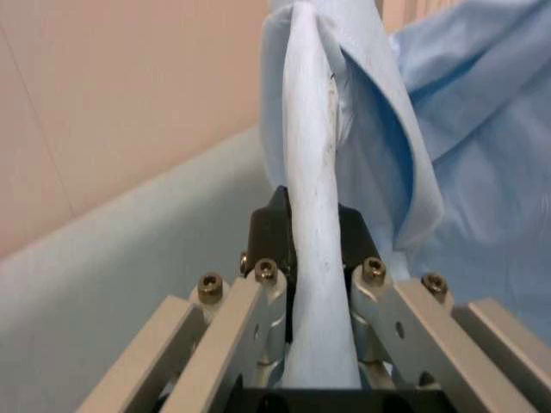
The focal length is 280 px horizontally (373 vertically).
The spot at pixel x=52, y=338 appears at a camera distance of 37.7 cm.
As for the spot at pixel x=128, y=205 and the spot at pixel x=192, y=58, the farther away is the spot at pixel x=192, y=58.
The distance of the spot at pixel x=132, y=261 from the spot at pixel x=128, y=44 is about 26.5 cm.
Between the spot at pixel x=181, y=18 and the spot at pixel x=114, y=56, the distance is 12.9 cm.
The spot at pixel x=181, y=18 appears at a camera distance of 50.1 cm.
